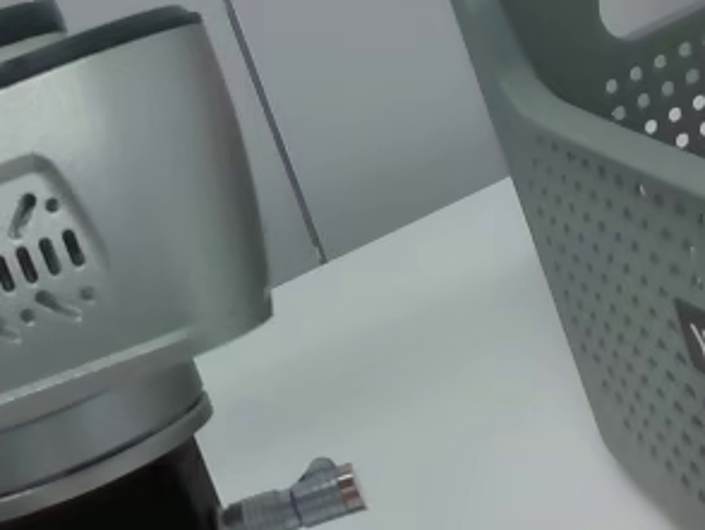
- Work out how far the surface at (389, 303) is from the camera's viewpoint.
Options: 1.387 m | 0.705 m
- 0.705 m
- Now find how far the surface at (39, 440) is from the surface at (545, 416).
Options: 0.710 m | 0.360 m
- 0.360 m
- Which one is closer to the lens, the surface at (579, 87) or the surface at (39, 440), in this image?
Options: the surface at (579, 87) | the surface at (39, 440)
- the surface at (39, 440)
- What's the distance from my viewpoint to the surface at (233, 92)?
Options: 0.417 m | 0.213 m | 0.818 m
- 0.818 m
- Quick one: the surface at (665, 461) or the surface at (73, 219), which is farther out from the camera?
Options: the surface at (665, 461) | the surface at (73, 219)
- the surface at (665, 461)
